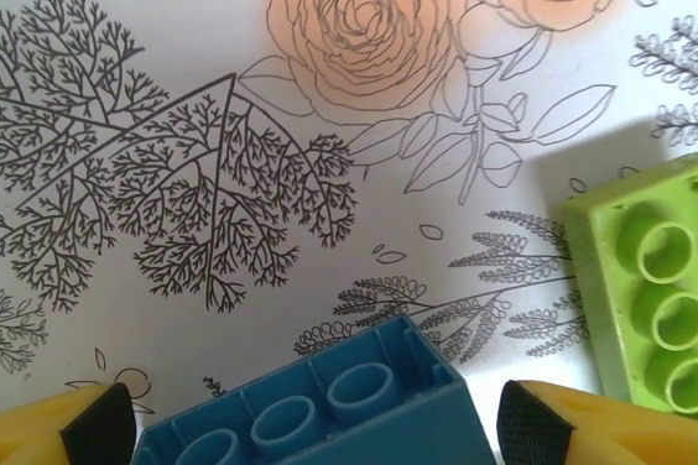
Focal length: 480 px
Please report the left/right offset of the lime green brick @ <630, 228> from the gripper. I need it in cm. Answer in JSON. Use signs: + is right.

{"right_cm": 6.6}

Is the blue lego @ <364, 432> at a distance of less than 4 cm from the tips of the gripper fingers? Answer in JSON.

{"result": true}

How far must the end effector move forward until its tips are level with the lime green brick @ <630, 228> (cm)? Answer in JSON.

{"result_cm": 2.1}

